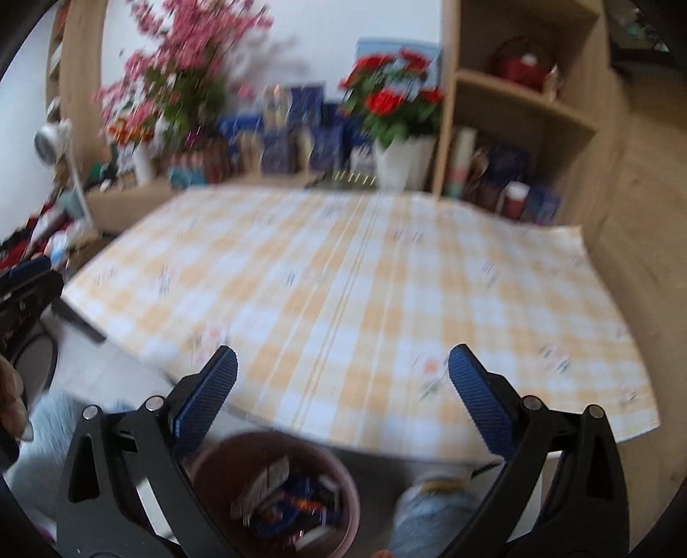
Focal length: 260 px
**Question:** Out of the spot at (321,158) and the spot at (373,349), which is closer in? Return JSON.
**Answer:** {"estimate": "spot at (373,349)"}

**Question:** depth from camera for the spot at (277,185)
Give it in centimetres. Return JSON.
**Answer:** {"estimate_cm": 80.6}

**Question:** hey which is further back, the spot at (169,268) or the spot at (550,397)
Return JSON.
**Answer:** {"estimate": "spot at (169,268)"}

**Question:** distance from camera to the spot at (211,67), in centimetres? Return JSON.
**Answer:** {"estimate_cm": 71.3}

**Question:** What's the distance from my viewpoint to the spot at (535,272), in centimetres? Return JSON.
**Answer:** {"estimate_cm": 42.9}

